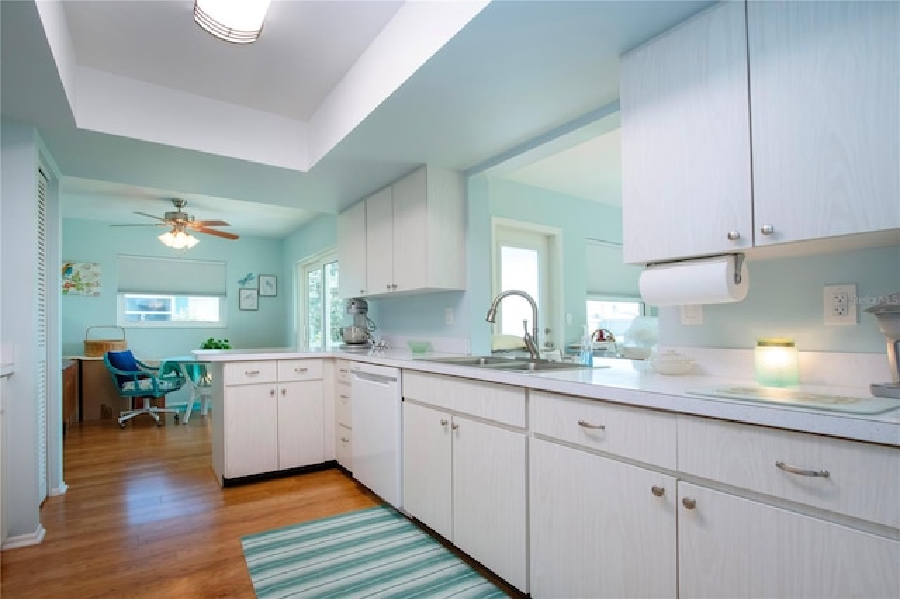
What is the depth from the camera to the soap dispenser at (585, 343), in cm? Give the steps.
Opposite edges: (586, 326), (586, 366)
Actual size across the view ≈ 18.7 cm
Size in pixels = 366 - 326 = 40 px
Focal length ≈ 450 px
Distance = focal length * actual size / size in pixels = 450 * 18.7 / 40 = 210.4 cm
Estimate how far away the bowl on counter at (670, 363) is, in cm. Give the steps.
Opposite edges: (649, 359), (697, 364)
Actual size across the view ≈ 16.9 cm
Size in pixels = sqrt((697 - 649)^2 + (364 - 359)^2) = 48 px
Distance = focal length * actual size / size in pixels = 450 * 16.9 / 48 = 158.4 cm
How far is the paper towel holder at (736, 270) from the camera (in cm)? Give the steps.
Opposite edges: (646, 265), (742, 278)
Actual size across the view ≈ 29.8 cm
Size in pixels = sqrt((742 - 646)^2 + (278 - 265)^2) = 97 px
Distance = focal length * actual size / size in pixels = 450 * 29.8 / 97 = 138.2 cm
